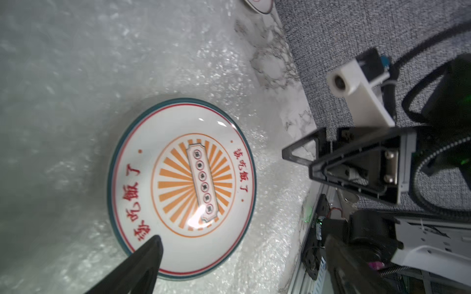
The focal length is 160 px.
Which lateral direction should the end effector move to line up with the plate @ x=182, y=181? Left
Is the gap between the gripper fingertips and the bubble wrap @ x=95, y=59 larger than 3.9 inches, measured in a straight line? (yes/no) Yes
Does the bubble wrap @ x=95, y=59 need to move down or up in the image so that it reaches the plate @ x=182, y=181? Down
